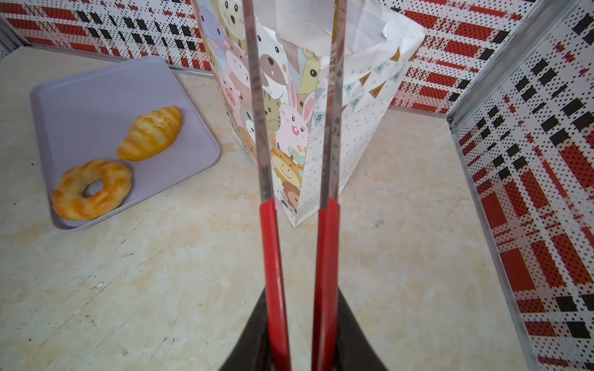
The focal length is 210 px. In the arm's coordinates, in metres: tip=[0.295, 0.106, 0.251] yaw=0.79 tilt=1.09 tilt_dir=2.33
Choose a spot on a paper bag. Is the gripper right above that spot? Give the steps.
Paper bag: pixel (388, 26)
Spot straight below the gripper: (298, 300)
Error right in the image ≈ 0.083 m
Error up in the image ≈ 0.212 m
Image right, in the arm's axes = (cos(yaw), sin(yaw)) = (cos(0.79), sin(0.79)) = (0.704, 0.710)
Image up, in the arm's axes = (-sin(yaw), cos(yaw)) = (-0.710, 0.704)
Move = error right · image right + error up · image up = 0.083 · (0.704, 0.710) + 0.212 · (-0.710, 0.704) = (-0.092, 0.208) m
Target = tip + move = (0.295, 0.106) + (-0.092, 0.208) = (0.203, 0.314) m
Length of the move = √((-0.092)² + 0.208²) = 0.227 m
Lined up (within 0.02 m)? 0.227 ≥ 0.02, so no
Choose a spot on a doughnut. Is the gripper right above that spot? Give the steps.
Doughnut: pixel (75, 207)
Spot straight below the gripper: (298, 300)
Error right in the image ≈ -0.325 m
Error up in the image ≈ 0.139 m
Image right, in the arm's axes = (cos(yaw), sin(yaw)) = (cos(0.79), sin(0.79)) = (0.704, 0.710)
Image up, in the arm's axes = (-sin(yaw), cos(yaw)) = (-0.710, 0.704)
Move = error right · image right + error up · image up = -0.325 · (0.704, 0.710) + 0.139 · (-0.710, 0.704) = (-0.327, -0.133) m
Target = tip + move = (0.295, 0.106) + (-0.327, -0.133) = (-0.032, -0.027) m
Length of the move = √((-0.327)² + (-0.133)²) = 0.353 m
Lined up (within 0.02 m)? 0.353 ≥ 0.02, so no
